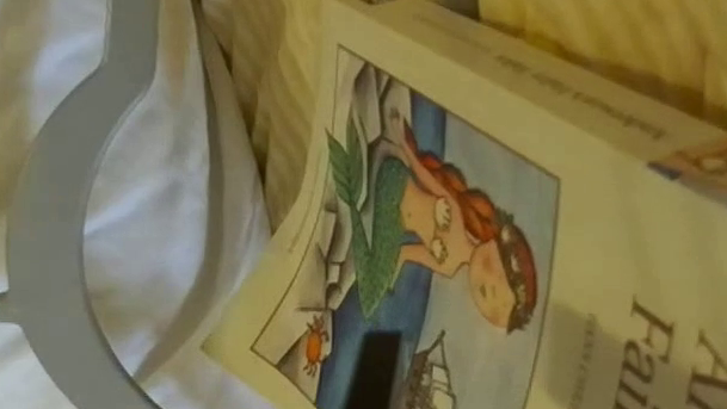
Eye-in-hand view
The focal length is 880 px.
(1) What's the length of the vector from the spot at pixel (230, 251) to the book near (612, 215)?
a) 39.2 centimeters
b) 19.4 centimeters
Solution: b
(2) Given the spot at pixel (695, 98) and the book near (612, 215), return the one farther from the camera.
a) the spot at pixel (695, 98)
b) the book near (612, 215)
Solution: a
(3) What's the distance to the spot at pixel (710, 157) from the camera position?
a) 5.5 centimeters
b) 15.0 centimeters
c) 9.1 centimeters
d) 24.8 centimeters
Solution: b
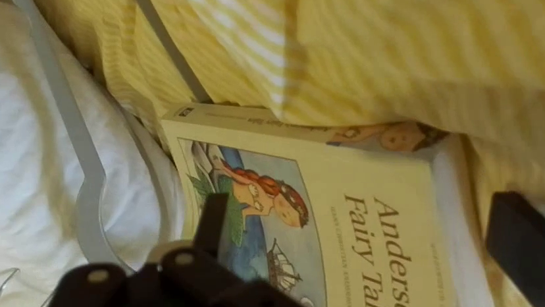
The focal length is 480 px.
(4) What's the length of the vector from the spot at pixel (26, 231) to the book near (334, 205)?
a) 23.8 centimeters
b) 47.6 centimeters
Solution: a
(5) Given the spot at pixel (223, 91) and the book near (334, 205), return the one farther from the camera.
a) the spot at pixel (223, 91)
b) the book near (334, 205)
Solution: a
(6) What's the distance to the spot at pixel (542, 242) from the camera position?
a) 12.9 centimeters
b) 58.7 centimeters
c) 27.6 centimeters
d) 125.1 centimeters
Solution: a
